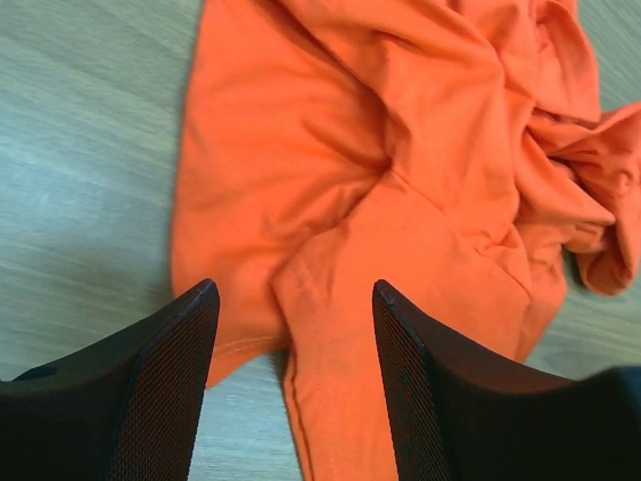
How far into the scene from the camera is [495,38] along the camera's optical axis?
0.244 m

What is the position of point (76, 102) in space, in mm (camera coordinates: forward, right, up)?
(177, -99, 56)

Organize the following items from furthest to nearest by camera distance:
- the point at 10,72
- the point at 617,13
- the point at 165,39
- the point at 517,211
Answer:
1. the point at 617,13
2. the point at 517,211
3. the point at 165,39
4. the point at 10,72

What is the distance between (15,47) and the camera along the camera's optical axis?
16.6 centimetres

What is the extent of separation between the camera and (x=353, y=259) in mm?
215

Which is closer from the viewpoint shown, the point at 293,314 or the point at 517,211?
the point at 293,314

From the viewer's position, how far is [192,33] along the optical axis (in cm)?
20.1

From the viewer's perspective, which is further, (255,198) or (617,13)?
(617,13)

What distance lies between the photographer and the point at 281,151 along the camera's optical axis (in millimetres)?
218

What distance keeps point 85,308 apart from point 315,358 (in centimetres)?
10.7

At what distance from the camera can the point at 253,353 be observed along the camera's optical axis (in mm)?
211

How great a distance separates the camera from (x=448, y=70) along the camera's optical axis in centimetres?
22.1

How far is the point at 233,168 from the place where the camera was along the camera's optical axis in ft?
0.674

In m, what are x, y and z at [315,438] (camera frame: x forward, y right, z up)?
(0.227, -0.002, -0.100)

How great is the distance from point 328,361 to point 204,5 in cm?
18.3

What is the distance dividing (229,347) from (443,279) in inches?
4.46

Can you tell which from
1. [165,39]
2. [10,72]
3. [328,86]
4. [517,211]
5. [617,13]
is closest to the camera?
[10,72]

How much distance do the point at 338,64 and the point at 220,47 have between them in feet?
0.200

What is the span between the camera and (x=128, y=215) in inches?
7.34

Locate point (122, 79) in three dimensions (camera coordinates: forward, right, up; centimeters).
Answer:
(18.6, -8.4, 6.8)

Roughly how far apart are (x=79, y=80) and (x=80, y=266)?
2.97 inches

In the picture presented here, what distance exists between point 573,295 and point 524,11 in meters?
0.220

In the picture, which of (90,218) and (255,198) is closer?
(90,218)
